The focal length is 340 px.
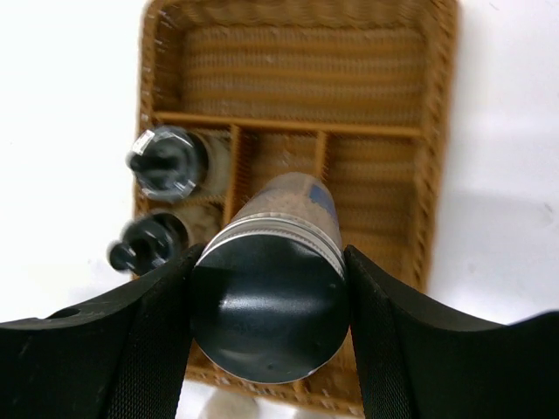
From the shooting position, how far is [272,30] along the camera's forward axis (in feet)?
1.17

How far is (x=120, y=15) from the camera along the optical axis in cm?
40.8

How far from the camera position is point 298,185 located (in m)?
0.19

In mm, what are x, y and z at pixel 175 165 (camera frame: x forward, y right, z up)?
(276, -90, 34)

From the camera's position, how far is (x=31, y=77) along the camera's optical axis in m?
0.45

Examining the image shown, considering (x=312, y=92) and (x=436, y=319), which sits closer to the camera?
(x=436, y=319)

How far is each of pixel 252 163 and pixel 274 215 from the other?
0.26m

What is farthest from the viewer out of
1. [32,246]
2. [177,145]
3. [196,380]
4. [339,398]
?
[32,246]

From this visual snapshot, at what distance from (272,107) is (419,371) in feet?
1.10

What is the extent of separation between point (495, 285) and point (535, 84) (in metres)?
0.20

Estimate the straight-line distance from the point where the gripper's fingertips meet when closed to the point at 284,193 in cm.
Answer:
3.2

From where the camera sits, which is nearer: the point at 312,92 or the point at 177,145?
the point at 177,145

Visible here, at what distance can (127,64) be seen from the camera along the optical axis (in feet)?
1.35

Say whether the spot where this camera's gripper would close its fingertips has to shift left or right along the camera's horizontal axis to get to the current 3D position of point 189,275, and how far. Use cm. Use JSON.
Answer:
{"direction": "left", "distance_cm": 2.9}

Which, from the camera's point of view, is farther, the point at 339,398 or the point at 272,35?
the point at 272,35

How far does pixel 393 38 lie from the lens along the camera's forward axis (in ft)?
1.09

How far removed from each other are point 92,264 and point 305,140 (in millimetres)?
325

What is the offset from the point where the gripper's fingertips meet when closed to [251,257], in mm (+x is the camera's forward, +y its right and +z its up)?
(-40, -5, 3)

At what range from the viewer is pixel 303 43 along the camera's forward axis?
1.154ft

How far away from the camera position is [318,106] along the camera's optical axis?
0.35 meters

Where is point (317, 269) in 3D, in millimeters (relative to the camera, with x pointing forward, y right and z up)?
(109, 10, -20)

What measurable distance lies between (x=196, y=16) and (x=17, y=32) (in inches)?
10.84

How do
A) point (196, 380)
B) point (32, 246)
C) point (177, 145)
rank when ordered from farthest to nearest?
point (32, 246), point (196, 380), point (177, 145)

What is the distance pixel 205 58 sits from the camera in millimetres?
376

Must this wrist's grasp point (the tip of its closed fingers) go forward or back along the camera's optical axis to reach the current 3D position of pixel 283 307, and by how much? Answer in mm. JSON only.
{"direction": "back", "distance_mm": 38}

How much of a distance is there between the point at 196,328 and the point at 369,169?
27.1cm

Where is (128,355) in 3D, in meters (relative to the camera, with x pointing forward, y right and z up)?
(0.080, -0.037, -0.035)
